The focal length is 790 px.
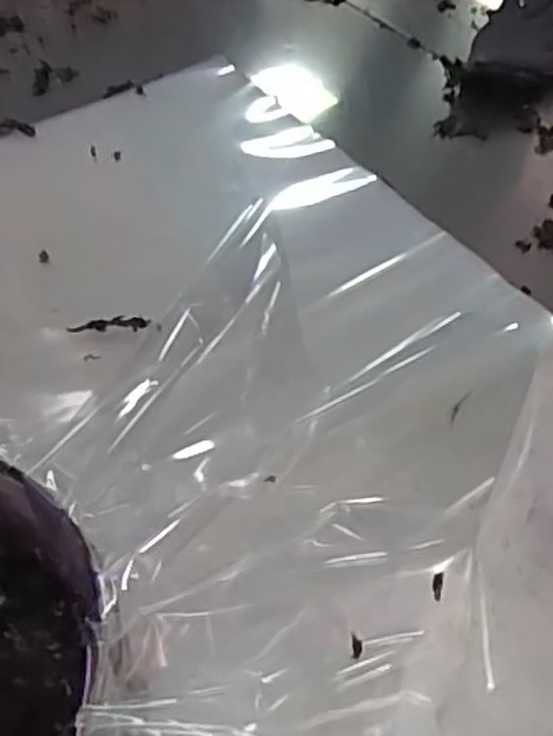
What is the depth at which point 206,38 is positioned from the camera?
72.4cm

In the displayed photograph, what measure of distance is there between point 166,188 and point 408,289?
0.671 ft

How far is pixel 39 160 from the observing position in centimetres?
61.2

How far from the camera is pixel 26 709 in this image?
38.0 cm

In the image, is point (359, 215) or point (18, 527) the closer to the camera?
point (18, 527)

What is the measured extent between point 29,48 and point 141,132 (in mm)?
180

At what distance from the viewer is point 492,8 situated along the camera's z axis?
0.795 meters

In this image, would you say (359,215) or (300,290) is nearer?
(300,290)

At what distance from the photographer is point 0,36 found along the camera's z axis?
72.9cm

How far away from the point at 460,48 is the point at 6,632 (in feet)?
2.129

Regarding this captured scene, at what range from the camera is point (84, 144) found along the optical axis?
62.0cm

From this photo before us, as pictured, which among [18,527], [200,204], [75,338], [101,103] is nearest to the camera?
[18,527]

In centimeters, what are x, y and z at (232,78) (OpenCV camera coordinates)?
(-3.8, -25.1, 66.9)

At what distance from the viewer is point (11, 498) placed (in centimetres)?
38.0

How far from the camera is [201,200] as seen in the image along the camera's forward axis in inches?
23.50

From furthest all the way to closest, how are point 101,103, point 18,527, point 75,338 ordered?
1. point 101,103
2. point 75,338
3. point 18,527

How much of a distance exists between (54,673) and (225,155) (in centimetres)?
39.8

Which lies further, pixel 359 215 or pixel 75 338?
pixel 359 215

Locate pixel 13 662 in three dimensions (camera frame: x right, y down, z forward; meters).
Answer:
(-0.123, 0.137, 0.390)

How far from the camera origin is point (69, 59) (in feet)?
2.329

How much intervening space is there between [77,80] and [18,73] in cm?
5.5

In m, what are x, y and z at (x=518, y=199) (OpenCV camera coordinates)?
(0.194, -0.136, 0.617)

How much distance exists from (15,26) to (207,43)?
0.185 metres
